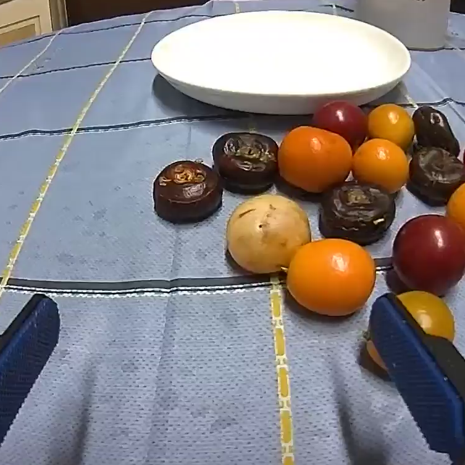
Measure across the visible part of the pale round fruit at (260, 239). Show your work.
Physical size ≈ 4.2 cm
Edge pixels: (239, 266), (292, 200)
Size in the image = √((292 - 239)² + (266 - 200)²) = 85 px
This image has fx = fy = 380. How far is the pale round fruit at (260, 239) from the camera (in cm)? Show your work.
Depth = focal length × physical size / size in the image = 380 × 4.2 / 85 = 18.8 cm
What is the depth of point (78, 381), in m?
0.152
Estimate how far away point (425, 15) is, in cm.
39.6
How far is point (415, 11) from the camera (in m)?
0.396
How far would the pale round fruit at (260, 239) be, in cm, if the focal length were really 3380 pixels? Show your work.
Depth = focal length × physical size / size in the image = 3380 × 4.2 / 85 = 167.0 cm
